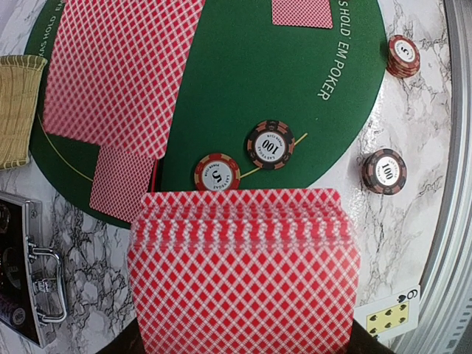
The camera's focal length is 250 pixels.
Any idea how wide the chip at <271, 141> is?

42 millimeters wide.

